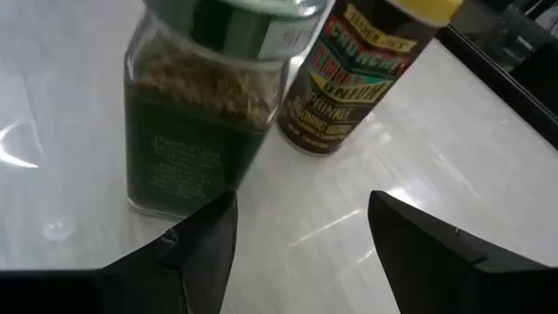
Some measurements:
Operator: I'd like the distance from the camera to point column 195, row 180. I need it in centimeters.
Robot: 10.4 centimetres
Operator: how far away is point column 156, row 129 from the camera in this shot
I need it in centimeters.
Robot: 8.5 centimetres
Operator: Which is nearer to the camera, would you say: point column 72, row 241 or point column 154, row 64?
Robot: point column 154, row 64
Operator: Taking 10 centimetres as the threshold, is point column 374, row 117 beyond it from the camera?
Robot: yes
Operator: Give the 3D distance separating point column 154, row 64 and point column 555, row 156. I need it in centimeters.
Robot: 42.1 centimetres
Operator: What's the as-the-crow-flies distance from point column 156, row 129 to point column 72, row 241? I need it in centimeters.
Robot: 7.1 centimetres
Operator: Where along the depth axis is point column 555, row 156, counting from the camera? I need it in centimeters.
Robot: 32.4 centimetres
